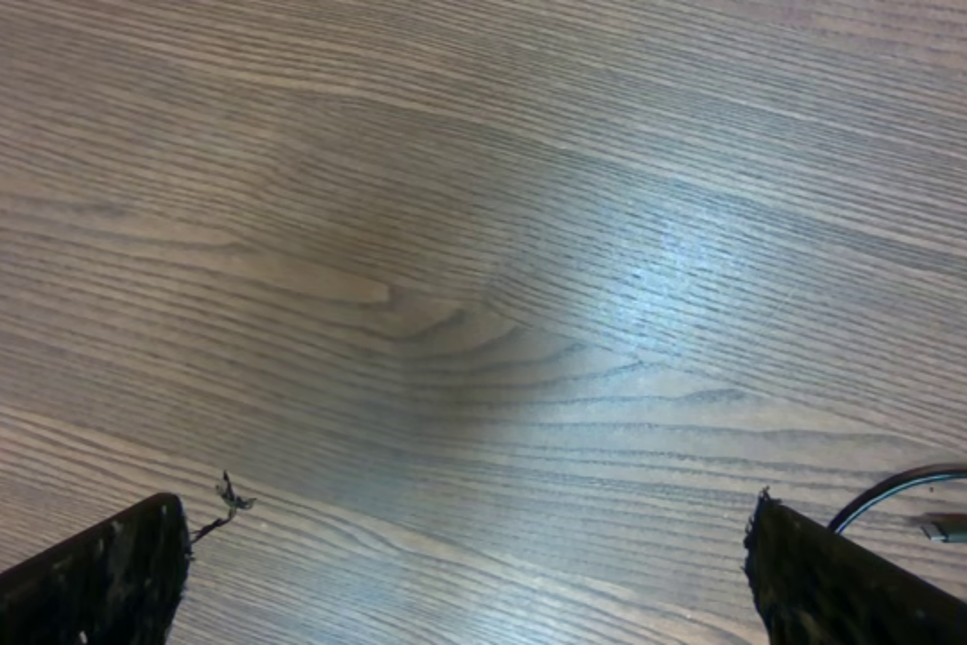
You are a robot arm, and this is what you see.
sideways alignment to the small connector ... Right: 24 cm
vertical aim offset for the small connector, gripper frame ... Down: 15 cm
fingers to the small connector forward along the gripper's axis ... 15 cm
